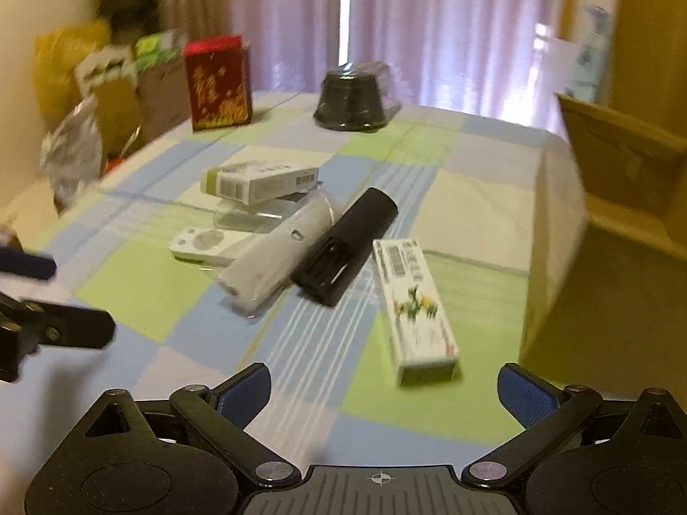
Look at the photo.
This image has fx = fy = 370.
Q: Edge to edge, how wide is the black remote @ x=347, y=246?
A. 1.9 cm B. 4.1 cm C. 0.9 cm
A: B
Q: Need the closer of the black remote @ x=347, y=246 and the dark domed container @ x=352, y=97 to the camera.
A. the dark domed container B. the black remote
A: B
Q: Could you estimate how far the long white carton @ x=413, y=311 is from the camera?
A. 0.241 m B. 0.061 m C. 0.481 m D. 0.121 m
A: A
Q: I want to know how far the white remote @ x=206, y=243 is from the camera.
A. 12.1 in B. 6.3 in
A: A
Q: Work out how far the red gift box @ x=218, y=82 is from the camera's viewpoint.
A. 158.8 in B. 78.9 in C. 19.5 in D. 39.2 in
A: C
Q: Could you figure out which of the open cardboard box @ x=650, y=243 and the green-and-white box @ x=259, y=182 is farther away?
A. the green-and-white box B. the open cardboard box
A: A
